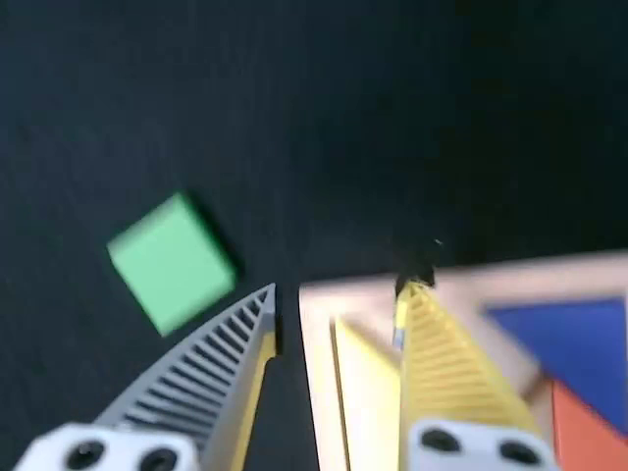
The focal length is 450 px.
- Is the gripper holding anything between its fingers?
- No, the fingers are open with nothing clearly gripped between them.
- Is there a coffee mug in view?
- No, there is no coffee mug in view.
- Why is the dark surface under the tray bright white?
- It isn't white; it's black.
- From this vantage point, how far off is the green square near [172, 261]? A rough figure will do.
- 6 inches
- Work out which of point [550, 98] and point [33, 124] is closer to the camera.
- point [550, 98]
